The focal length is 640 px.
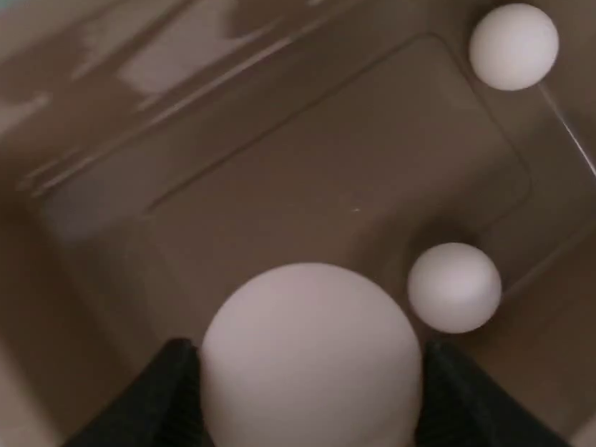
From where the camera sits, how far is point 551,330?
0.28 metres

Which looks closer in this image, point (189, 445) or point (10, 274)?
point (189, 445)

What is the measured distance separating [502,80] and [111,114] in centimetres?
18.4

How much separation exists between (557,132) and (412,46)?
8.9 cm

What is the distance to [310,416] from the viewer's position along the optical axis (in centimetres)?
10.0

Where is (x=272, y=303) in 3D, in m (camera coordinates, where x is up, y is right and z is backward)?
(-0.013, -0.004, -0.106)

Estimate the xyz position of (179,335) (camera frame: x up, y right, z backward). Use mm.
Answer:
(-48, -51, -277)

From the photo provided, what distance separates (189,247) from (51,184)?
6.4 cm

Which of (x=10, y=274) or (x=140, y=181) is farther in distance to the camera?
(x=140, y=181)

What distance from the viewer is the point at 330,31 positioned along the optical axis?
31.8cm

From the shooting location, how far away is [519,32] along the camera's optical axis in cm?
30.2

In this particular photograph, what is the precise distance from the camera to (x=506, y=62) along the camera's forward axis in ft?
1.01

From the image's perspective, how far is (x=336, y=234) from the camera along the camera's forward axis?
30.1 cm

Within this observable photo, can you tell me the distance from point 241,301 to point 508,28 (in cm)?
24.7

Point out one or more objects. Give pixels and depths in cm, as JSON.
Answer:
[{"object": "held ball", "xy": [310, 370], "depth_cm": 10.2}]

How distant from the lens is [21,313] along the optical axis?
7.86 inches

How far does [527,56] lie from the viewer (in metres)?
0.30

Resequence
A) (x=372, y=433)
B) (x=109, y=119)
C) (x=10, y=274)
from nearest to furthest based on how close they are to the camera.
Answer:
(x=372, y=433) → (x=10, y=274) → (x=109, y=119)
